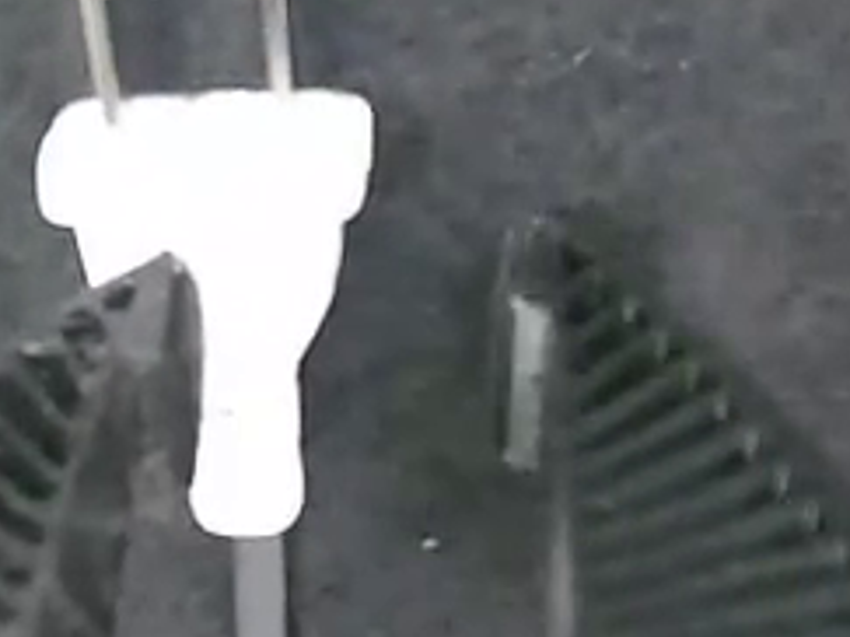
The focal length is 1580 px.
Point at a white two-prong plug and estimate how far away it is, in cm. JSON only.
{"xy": [229, 180], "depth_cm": 11.8}
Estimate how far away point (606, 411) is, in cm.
10.5
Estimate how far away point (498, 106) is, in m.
0.118
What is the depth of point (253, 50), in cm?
11.6
